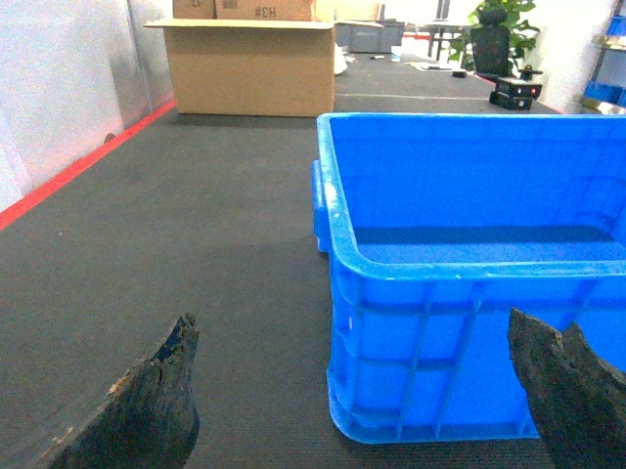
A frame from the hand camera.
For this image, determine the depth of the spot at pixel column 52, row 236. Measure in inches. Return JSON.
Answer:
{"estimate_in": 21.9}
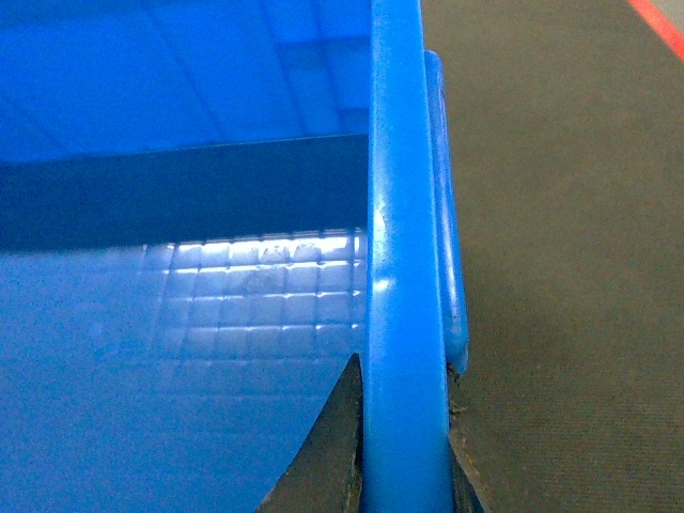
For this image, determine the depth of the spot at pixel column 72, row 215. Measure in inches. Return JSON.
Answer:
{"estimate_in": 12.8}
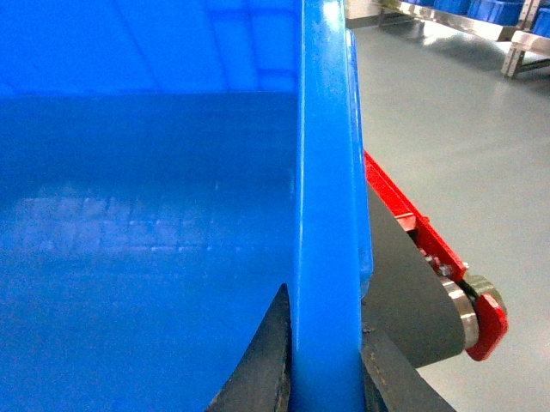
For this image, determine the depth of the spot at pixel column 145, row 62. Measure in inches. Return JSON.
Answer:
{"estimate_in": 10.8}
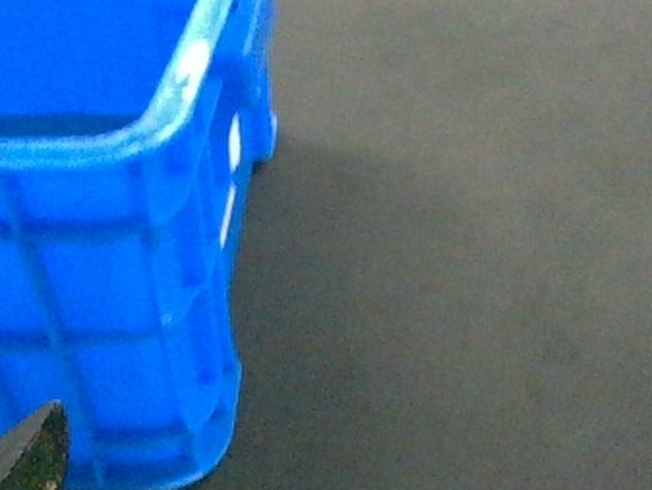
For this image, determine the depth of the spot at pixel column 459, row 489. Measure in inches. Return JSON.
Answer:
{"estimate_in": 12.7}
